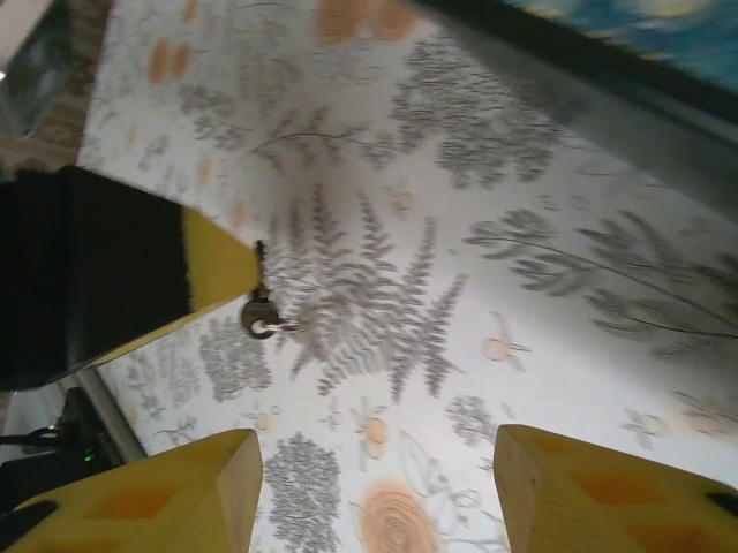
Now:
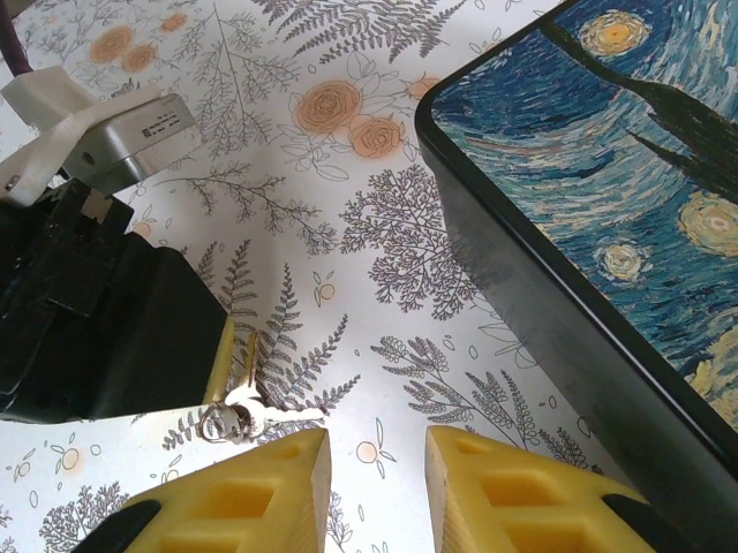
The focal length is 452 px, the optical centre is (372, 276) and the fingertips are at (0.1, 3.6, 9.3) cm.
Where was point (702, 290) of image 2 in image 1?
out of view
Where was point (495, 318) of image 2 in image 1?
[593, 152]
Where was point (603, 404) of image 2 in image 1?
out of view
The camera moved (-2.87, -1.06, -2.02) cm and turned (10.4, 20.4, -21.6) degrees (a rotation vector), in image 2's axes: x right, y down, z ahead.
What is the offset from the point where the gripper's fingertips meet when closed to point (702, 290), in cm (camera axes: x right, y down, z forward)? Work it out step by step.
Same point in image 1: out of view, so can't triangulate
Depth by eye: about 9.1 cm
Right of the camera = (x - centre x) * depth / focal length = (702 - 372) * 9.1 / 452 = 6.6 cm
Down from the camera = (y - centre y) * depth / focal length = (290 - 276) * 9.1 / 452 = 0.3 cm
From the fingertips = (right, down, depth) - fingertips = (6.6, 0.3, 9.1) - (0.1, 3.6, 9.3) = (6.5, -3.3, -0.2) cm
Between the fingers? no
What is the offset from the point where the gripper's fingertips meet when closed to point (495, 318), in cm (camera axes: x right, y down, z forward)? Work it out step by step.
Same point in image 1: (593, 152)
Lens distortion: small
Corrected for the turn = (593, 152) rotated by (-10.4, -20.4, 21.6) degrees = (429, 295)
Parallax in x = 429 - 495 = -66 px
Pixels from centre = 429 - 372 = 57 px
Depth = (focal length * move right - pixels from centre * move ahead) / parallax = (452 * (-2.87) - 57 * (-2.02)) / (-66) = (-1297.24 - (-115.14)) / (-66) = -1182.1 / (-66) = 17.9 cm
Right of the camera = (x - centre x) * depth / focal length = (495 - 372) * 17.9 / 452 = 4.9 cm
Down from the camera = (y - centre y) * depth / focal length = (318 - 276) * 17.9 / 452 = 1.7 cm
From the fingertips = (right, down, depth) - fingertips = (4.9, 1.7, 17.9) - (0.1, 3.6, 9.3) = (4.8, -1.9, 8.6) cm
Between the fingers? no
